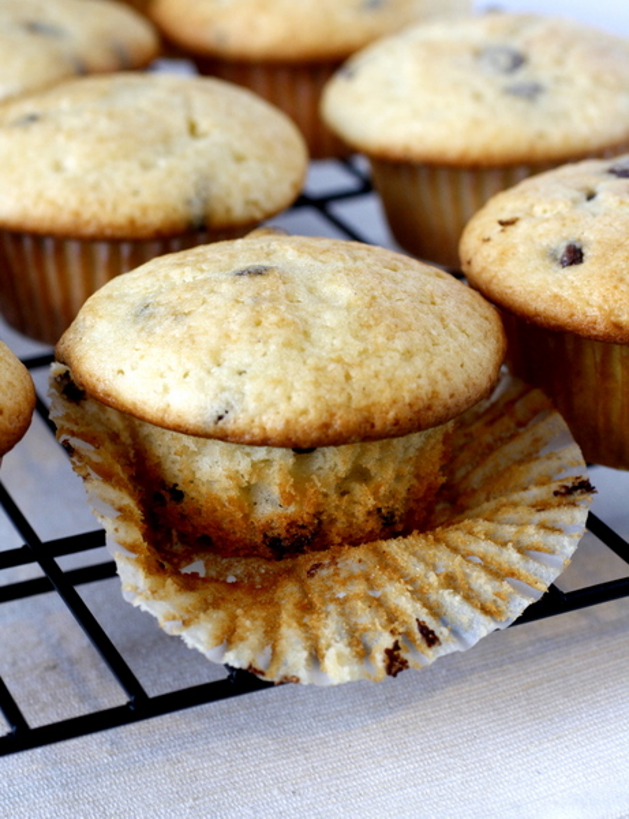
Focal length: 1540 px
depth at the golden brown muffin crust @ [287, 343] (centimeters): 25
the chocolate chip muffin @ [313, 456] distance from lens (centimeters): 26
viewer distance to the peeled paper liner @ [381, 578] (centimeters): 25
